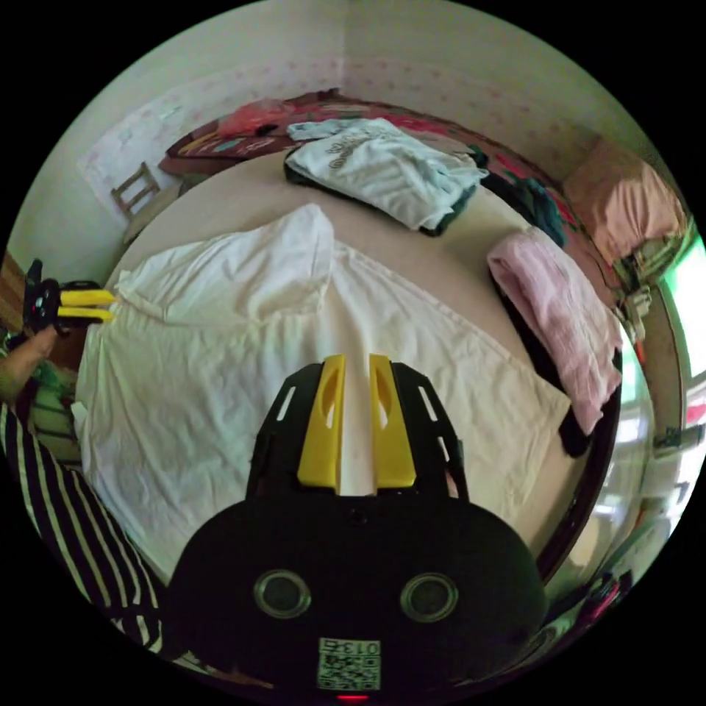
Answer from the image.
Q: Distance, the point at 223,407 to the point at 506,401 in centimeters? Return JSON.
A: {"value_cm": 33.0}
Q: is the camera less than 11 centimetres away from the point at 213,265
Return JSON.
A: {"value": false}
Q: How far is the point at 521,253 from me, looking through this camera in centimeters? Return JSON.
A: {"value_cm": 19.2}
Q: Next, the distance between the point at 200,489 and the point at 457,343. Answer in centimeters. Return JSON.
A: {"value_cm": 34.8}
